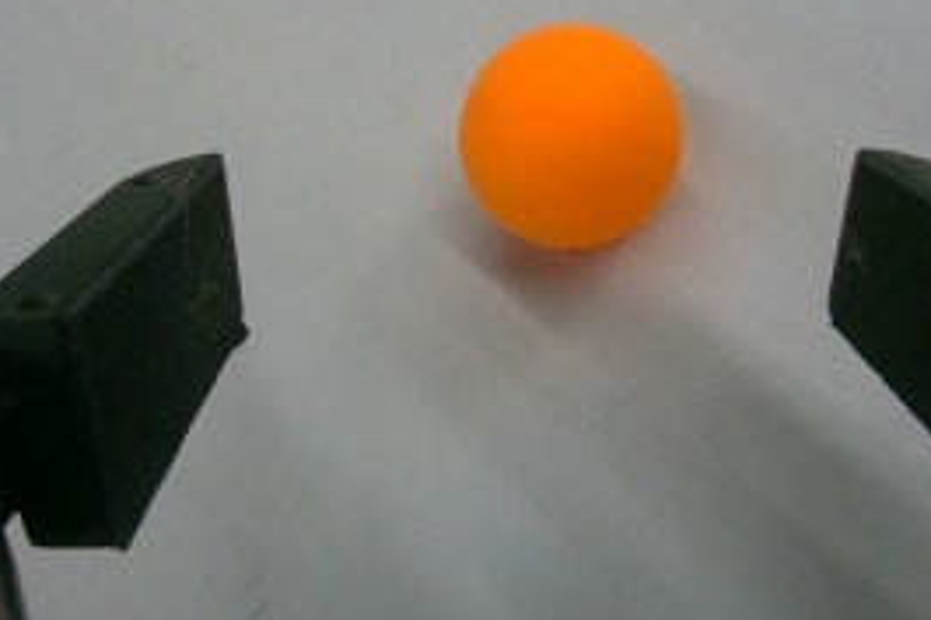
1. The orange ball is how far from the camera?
12.4 cm
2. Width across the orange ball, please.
3.8 cm
